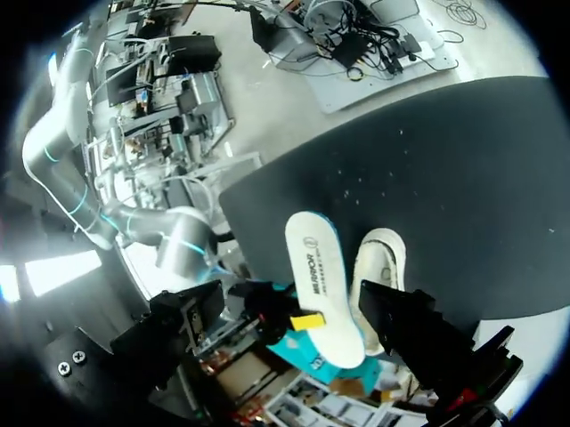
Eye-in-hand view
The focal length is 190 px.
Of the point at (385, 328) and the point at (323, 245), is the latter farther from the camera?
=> Yep
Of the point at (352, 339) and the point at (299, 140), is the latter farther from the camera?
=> Yep
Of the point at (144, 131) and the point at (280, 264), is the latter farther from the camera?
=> Nope
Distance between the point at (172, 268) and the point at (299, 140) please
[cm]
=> 116.5
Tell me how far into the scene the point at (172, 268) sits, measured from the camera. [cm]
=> 28.9
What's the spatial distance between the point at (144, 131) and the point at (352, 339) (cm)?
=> 237.5
